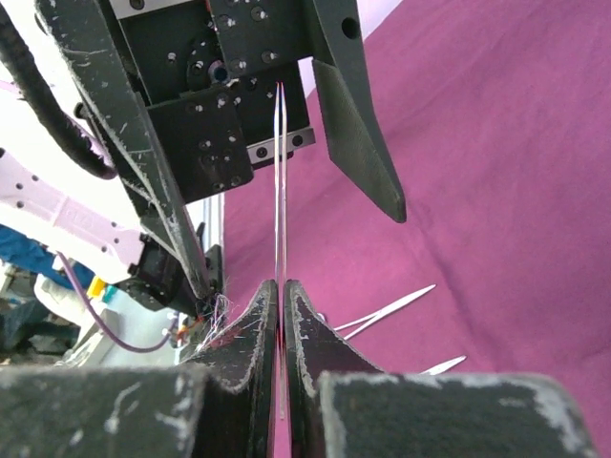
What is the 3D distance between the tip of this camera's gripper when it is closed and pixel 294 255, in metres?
0.379

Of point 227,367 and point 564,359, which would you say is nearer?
point 227,367

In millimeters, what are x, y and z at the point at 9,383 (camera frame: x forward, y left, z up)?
(32, 24, -12)

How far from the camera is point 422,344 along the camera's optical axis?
13.57 inches

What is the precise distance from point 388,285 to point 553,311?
14.6 centimetres

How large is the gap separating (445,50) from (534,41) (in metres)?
0.112

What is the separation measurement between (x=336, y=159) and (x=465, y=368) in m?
0.206

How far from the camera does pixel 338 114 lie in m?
0.175

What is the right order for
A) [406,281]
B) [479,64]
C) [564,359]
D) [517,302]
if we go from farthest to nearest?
[479,64] → [406,281] → [517,302] → [564,359]

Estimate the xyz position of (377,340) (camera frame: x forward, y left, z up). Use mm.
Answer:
(379, -66, -102)

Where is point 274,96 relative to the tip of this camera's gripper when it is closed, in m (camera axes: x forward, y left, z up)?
(0.056, 0.007, 0.087)

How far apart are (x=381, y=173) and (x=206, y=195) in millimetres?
95

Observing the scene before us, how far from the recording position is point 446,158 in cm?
41.8

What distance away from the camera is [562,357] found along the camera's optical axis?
269 mm

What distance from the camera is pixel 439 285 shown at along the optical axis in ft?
1.174

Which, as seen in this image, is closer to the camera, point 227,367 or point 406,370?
point 227,367

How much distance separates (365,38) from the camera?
0.656 meters

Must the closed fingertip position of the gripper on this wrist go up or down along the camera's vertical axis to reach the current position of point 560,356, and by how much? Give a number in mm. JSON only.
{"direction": "down", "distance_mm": 61}

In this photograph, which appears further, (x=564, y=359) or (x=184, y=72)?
(x=564, y=359)

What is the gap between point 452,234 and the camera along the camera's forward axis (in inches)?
14.68

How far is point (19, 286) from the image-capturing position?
2.568 meters

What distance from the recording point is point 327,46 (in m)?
0.165

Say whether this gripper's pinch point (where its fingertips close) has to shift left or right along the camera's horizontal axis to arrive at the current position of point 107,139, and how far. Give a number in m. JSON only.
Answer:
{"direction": "left", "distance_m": 0.072}

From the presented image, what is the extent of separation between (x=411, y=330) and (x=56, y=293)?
153.3 cm

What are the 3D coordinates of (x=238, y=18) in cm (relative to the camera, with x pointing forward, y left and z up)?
(17.4, 2.9, 8.9)

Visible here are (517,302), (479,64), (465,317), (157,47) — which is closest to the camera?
(157,47)
